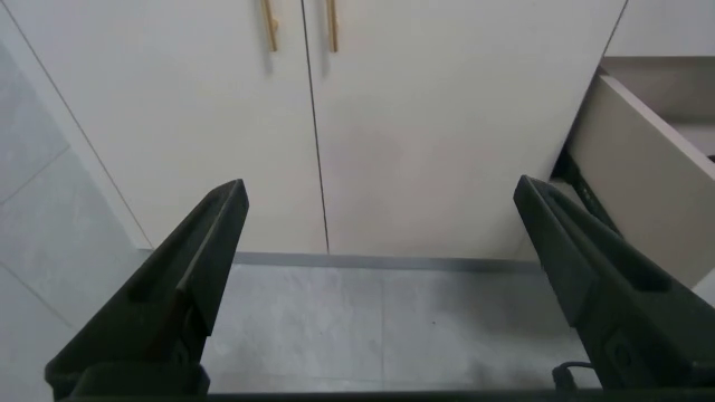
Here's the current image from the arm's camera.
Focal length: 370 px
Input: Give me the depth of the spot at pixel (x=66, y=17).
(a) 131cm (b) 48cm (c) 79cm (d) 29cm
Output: b
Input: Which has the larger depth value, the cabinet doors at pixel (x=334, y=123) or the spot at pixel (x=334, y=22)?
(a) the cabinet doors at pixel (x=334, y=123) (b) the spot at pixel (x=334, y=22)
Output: a
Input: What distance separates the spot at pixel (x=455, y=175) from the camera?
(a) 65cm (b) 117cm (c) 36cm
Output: a
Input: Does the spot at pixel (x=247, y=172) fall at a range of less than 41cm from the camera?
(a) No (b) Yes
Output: a
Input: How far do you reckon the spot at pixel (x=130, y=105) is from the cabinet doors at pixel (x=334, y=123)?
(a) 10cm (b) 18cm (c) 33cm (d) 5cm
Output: c
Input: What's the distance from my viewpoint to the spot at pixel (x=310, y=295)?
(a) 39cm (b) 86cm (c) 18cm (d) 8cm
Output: b
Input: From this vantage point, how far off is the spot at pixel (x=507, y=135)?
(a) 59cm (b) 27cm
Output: a
